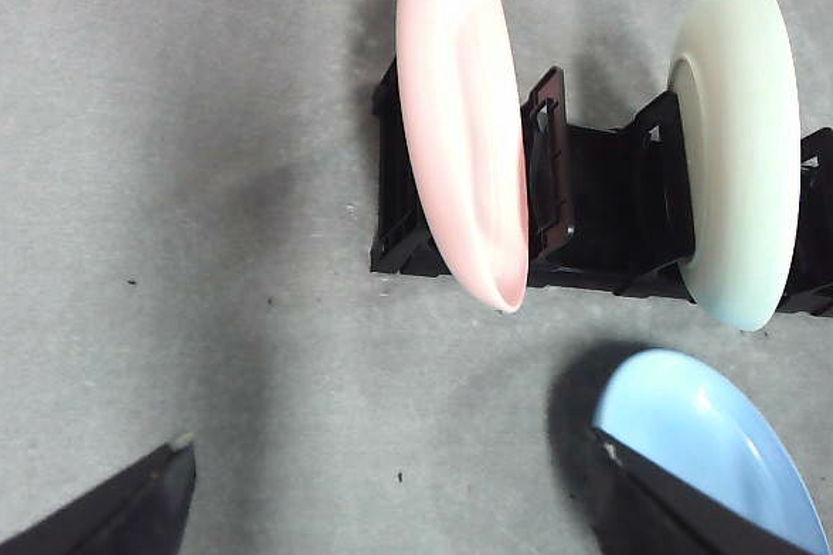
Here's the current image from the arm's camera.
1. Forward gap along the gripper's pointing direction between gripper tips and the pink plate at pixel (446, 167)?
The pink plate at pixel (446, 167): 158 mm.
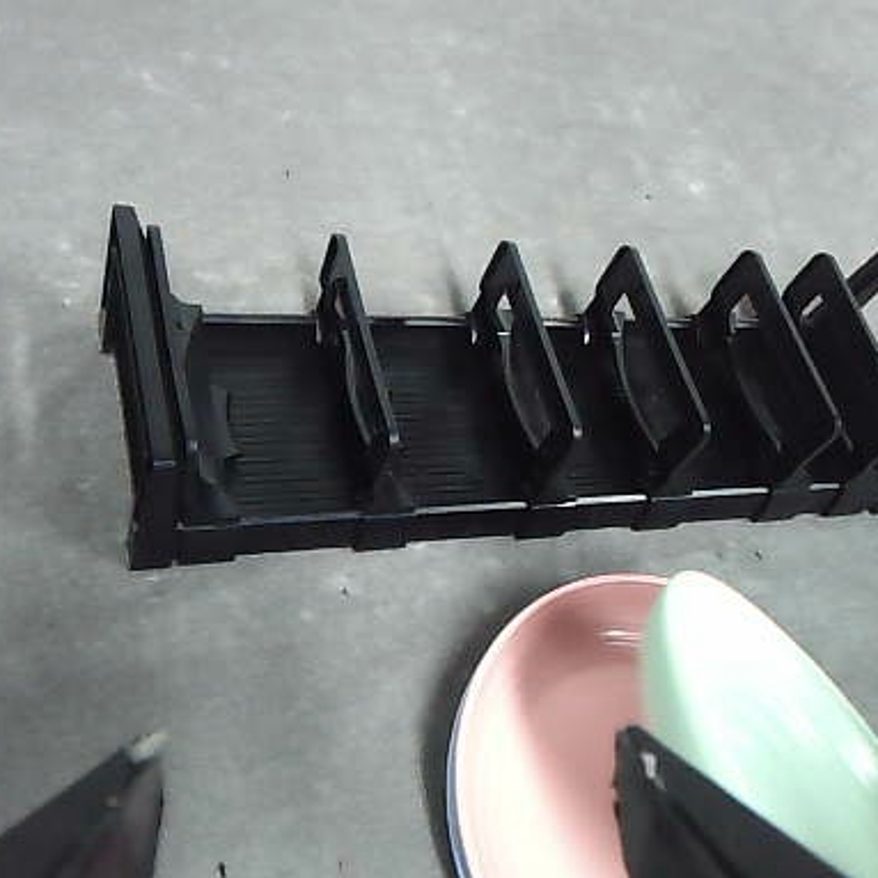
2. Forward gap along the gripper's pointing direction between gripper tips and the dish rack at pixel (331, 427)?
The dish rack at pixel (331, 427): 347 mm.
